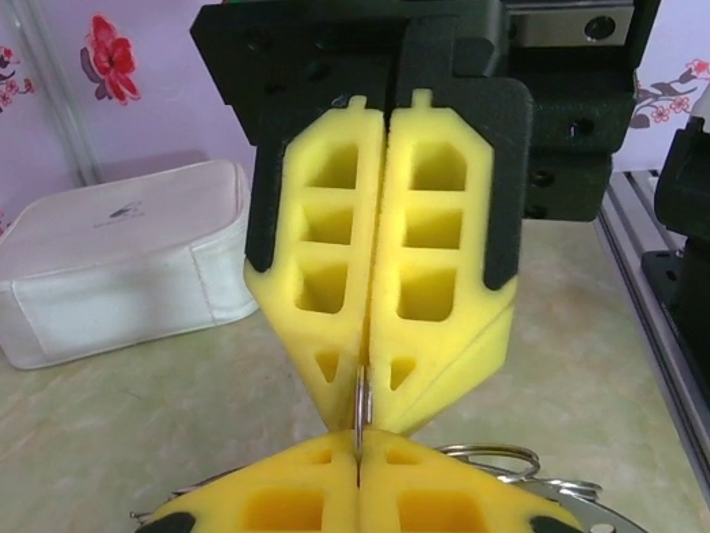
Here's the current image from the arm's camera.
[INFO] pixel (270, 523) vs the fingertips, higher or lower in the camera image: lower
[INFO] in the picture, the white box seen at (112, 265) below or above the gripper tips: above
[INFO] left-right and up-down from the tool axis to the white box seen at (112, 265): 8.5 in left, then 6.3 in down
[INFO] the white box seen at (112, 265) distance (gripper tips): 16.7 in
